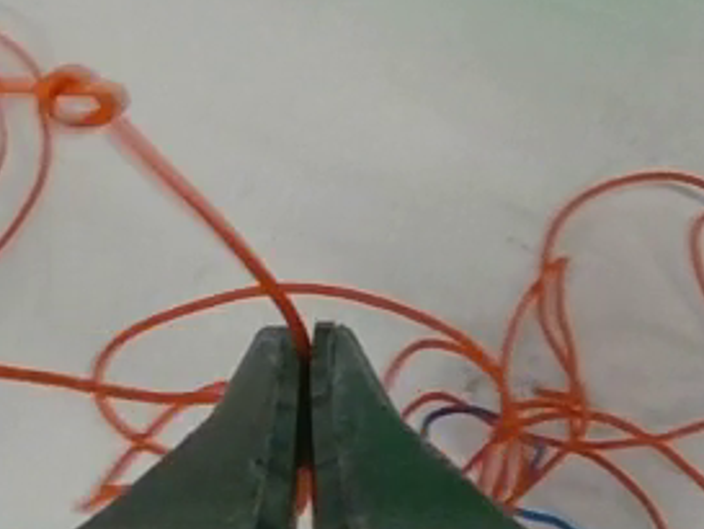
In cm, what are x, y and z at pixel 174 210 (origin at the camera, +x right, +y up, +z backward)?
(-4.9, 1.5, -30.3)

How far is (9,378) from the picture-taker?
30.6 cm

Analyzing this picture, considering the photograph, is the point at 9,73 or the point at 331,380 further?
the point at 9,73

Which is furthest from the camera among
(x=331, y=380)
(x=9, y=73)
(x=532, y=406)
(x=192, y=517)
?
(x=9, y=73)

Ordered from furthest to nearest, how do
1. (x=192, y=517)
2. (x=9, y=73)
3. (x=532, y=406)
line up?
1. (x=9, y=73)
2. (x=532, y=406)
3. (x=192, y=517)

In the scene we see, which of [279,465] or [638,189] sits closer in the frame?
[279,465]

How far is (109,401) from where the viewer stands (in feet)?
0.97

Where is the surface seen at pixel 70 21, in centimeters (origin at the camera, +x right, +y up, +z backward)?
(-8.3, 7.2, -32.3)

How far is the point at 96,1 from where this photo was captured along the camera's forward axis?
0.32 metres

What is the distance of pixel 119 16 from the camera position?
12.56 inches

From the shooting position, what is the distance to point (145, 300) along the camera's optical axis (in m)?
0.30

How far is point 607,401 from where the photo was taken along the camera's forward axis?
0.27 m

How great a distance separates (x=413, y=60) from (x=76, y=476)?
0.14 metres

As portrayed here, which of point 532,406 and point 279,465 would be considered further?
point 532,406

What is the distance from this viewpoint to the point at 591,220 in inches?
10.81

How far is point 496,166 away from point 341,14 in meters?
0.06

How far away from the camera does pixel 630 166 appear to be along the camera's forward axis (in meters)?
0.28

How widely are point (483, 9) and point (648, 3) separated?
0.137ft

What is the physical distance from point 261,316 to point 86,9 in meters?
0.11

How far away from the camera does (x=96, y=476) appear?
29.4 centimetres

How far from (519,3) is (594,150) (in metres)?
0.04

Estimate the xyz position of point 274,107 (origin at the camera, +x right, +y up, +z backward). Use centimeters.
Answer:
(-2.1, 4.3, -30.1)

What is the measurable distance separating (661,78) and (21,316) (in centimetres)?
18.2
